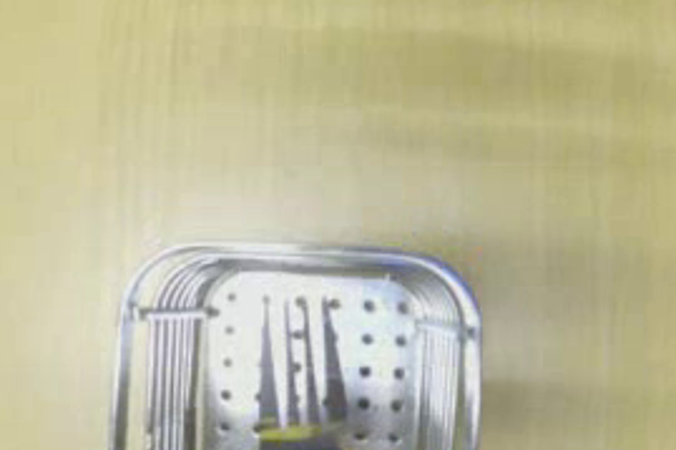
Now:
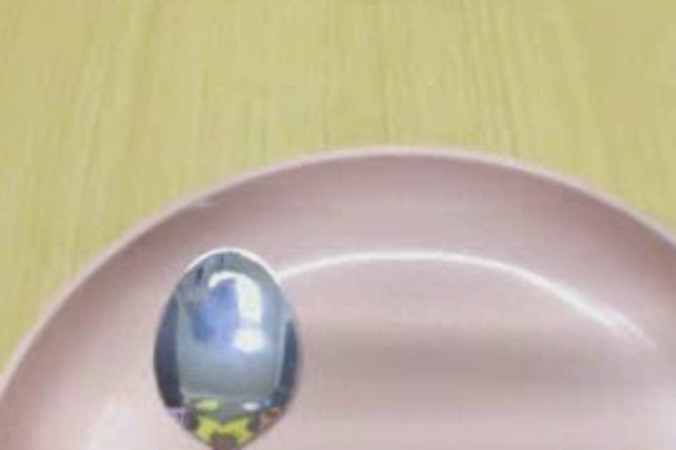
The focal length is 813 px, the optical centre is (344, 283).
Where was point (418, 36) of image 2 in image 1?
out of view
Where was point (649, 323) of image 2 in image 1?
out of view
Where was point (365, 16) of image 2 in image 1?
out of view
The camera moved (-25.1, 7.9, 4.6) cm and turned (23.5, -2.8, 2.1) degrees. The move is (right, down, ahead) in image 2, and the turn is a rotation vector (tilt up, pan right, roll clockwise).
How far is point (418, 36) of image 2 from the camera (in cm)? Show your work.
Same point in image 1: out of view, so can't triangulate
Estimated depth ~ 27.3 cm
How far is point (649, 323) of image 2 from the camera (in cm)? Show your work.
Same point in image 1: out of view, so can't triangulate
Estimated depth ~ 20.2 cm
